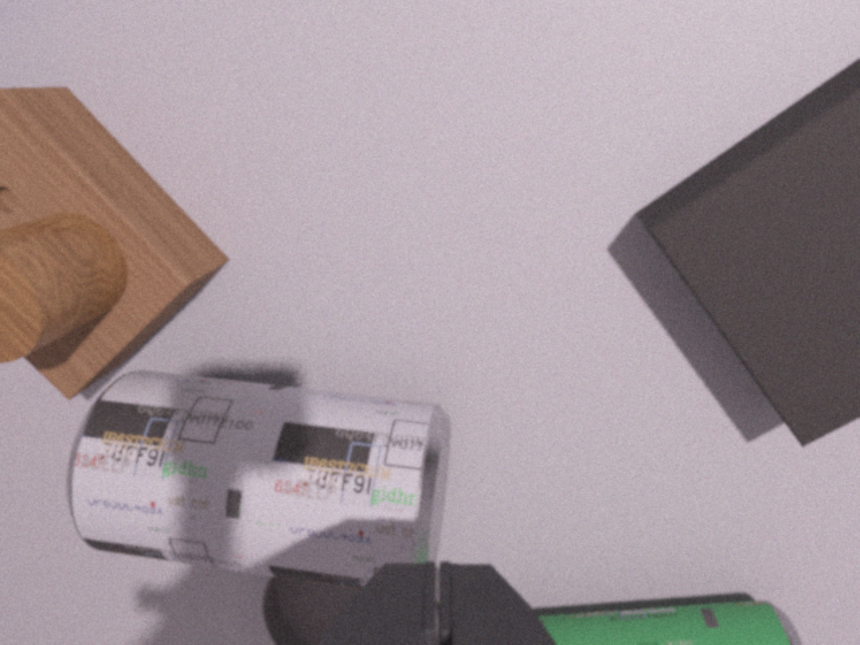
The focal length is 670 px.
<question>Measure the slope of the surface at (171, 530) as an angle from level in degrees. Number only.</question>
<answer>3</answer>
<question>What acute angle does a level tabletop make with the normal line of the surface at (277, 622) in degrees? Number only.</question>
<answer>4</answer>
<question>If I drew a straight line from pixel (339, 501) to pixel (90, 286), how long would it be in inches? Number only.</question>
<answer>4.0</answer>
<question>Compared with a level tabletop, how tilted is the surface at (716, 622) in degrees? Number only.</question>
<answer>82</answer>
